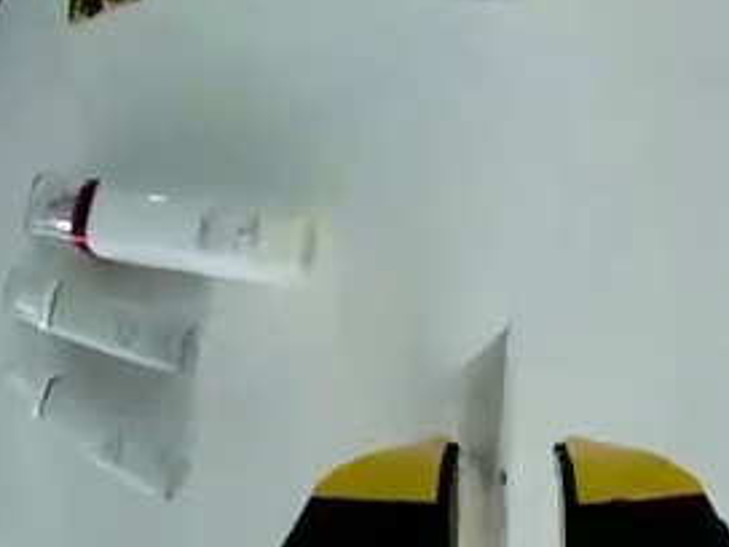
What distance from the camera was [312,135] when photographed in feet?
1.039

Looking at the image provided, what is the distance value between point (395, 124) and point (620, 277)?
0.507 ft

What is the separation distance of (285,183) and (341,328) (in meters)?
0.085

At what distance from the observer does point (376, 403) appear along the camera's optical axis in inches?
11.17

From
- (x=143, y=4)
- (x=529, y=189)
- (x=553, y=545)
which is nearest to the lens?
(x=553, y=545)

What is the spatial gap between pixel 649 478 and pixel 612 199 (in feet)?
0.809

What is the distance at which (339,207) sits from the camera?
0.306 m

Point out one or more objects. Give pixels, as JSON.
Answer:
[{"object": "red band", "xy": [84, 215]}]

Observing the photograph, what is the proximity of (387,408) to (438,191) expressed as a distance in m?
0.120

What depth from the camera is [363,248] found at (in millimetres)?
301

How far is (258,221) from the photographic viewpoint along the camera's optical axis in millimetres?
269

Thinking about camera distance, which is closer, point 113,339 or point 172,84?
point 113,339

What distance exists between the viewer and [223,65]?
12.98 inches

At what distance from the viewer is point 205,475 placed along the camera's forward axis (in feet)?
0.916

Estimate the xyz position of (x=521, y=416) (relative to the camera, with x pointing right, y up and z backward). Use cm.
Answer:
(7.7, -7.5, -27.9)

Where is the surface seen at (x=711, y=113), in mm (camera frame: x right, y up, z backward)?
(225, 102, -310)

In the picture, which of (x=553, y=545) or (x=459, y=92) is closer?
(x=553, y=545)

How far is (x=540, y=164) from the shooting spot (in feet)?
1.007
